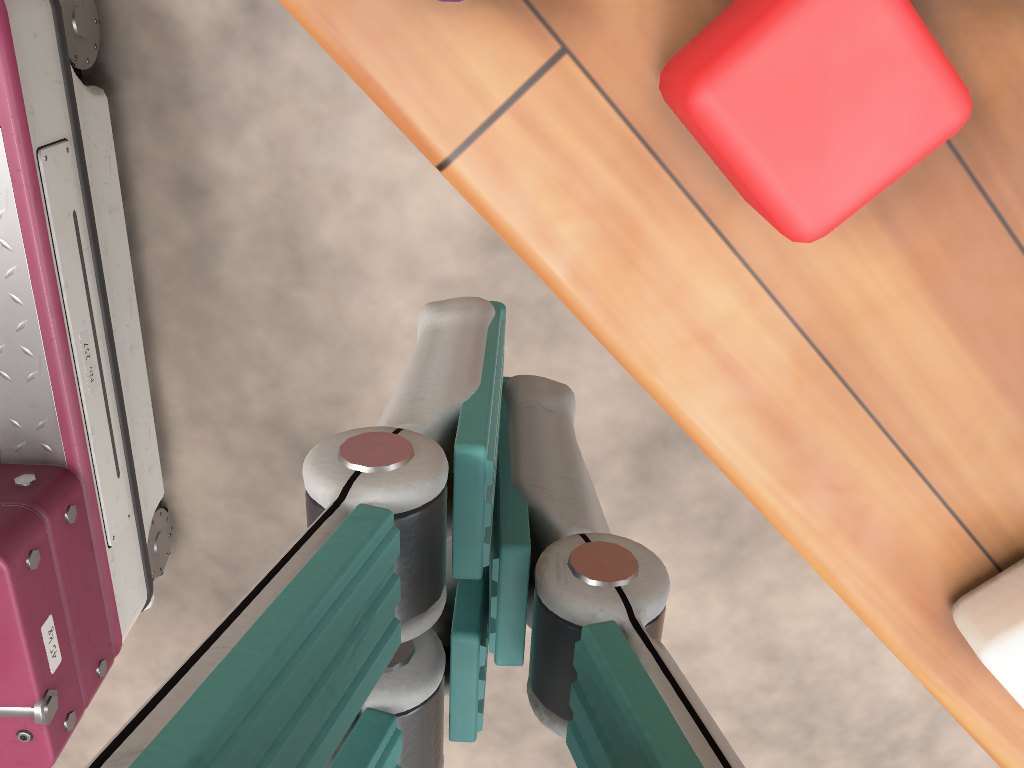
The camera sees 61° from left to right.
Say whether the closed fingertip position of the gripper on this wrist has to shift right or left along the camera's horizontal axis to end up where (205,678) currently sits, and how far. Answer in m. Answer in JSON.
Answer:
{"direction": "left", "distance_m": 0.019}

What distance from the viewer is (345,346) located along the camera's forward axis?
1141 mm

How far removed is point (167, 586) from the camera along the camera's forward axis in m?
1.304

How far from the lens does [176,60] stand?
99.3 cm

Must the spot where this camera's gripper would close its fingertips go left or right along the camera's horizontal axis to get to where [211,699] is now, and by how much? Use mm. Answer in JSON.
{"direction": "left", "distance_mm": 18}

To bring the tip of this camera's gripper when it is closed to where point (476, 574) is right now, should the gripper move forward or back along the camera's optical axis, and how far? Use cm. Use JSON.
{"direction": "back", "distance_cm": 3.2}

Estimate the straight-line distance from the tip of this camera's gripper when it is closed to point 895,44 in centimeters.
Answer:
15.2

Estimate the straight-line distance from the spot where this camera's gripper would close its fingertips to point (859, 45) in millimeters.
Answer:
147

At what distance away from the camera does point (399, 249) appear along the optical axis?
1086 mm

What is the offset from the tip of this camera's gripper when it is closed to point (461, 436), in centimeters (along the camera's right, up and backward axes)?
(-0.3, 0.7, 3.6)

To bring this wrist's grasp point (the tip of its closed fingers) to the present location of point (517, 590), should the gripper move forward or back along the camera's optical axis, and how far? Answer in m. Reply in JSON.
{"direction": "back", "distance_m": 0.031}

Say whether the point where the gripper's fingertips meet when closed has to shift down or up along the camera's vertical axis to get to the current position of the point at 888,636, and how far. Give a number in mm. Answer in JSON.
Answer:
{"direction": "down", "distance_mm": 90}

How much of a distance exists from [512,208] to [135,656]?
1.323 m

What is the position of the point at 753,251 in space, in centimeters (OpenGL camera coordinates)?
(7.9, 4.4, -28.5)

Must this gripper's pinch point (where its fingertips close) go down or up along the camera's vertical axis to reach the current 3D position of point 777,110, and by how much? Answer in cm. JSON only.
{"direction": "up", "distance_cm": 8.0}

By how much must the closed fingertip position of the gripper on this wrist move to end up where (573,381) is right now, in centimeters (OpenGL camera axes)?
(8.5, 1.7, -103.0)

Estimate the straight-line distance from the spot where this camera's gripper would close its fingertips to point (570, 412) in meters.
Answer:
0.015

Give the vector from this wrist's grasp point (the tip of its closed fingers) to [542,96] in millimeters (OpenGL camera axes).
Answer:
(12, 101, -133)

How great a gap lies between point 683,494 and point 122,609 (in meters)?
0.751

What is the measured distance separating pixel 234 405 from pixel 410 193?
0.383m
